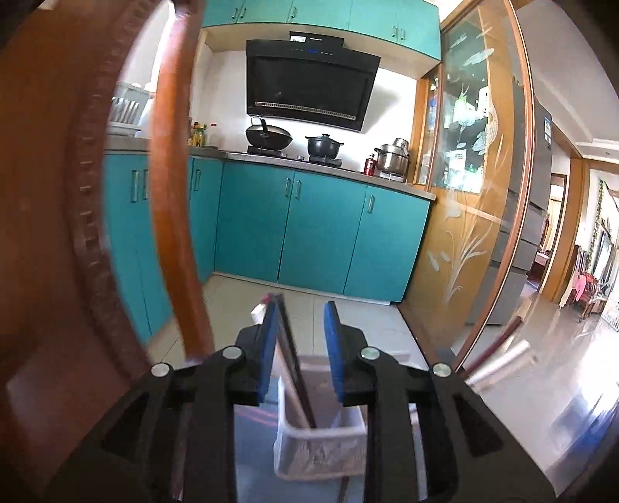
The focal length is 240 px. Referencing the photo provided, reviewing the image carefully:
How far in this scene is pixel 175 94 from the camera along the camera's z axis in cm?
16.3

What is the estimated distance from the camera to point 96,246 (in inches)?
4.03

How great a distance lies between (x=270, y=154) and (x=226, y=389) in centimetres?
154.7

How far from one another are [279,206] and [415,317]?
107.1 cm

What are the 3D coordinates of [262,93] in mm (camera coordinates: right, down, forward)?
(-277, -1179, 1493)

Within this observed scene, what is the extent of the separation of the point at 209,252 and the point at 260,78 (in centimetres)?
128.6

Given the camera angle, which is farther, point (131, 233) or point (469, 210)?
point (469, 210)

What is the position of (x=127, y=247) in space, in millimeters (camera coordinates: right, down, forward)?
(-546, -12, 612)

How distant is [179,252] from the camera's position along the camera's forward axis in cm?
20.9

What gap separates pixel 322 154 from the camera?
1.483m

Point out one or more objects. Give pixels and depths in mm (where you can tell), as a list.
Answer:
- white basket [321, 445]: 140 mm
- dark stick [498, 343]

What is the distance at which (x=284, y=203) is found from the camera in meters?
1.364

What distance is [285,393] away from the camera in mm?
172

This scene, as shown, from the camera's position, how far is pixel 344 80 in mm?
1341

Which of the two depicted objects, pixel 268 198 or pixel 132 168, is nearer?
pixel 132 168

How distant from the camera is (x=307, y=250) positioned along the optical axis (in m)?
1.445

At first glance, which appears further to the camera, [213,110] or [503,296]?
[213,110]

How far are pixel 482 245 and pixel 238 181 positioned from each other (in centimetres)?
132.4
